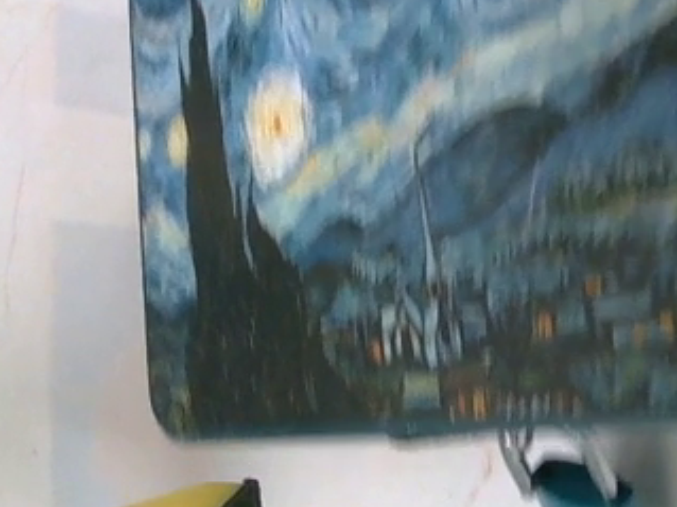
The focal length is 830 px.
In terms of distance to the camera, between the point at [245, 342] and the point at [489, 85] the larger belongs to the point at [245, 342].
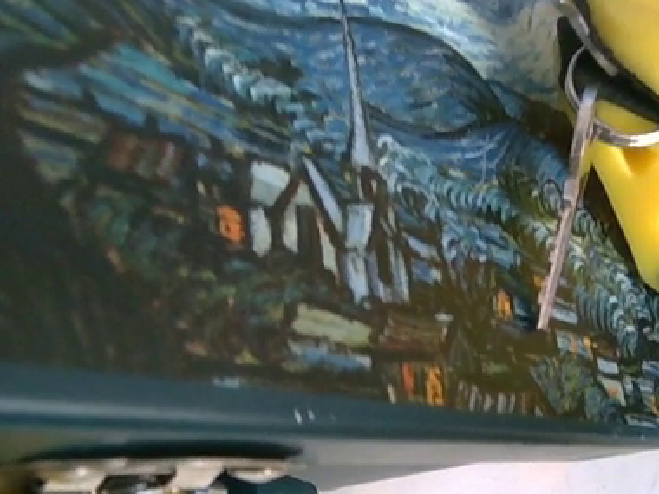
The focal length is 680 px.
In terms of distance to the camera, between the point at [306, 113] and the point at [599, 136] the larger belongs to the point at [599, 136].
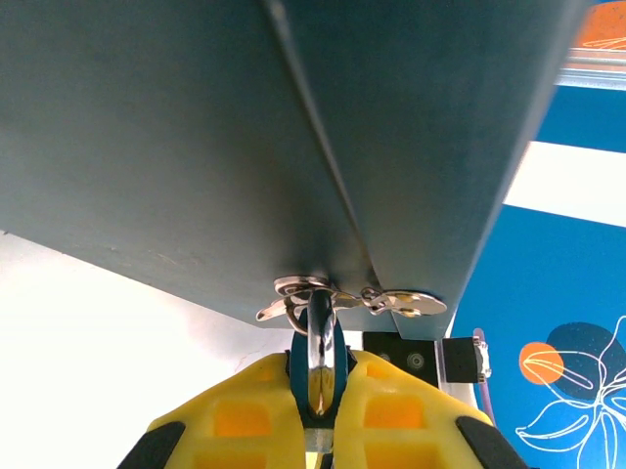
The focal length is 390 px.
In terms of distance to the camera, between the point at [564, 441] and the point at [352, 78] the larger belongs to the point at [564, 441].
